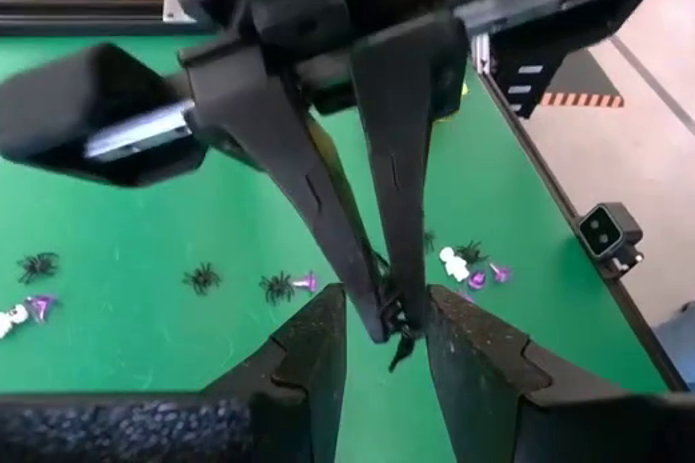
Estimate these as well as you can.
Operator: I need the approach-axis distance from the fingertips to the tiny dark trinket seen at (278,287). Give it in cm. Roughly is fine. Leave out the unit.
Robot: 26
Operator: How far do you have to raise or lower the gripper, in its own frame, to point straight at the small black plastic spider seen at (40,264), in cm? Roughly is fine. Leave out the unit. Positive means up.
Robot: -11
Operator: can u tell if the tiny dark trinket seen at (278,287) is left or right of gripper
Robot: left
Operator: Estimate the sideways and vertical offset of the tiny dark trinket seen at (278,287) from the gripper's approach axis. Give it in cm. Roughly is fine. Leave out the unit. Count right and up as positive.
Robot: -7, -13
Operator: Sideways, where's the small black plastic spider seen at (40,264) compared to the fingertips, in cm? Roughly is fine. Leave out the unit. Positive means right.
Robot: -29
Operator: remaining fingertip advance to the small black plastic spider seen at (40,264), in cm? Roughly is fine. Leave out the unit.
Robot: 25
